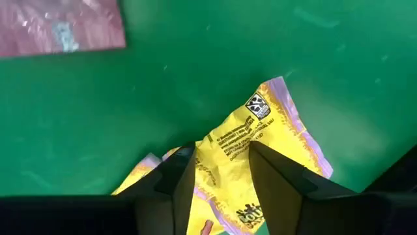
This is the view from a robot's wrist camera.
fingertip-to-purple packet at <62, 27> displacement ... left 7.6 cm, up 6.0 cm, forward 0.6 cm
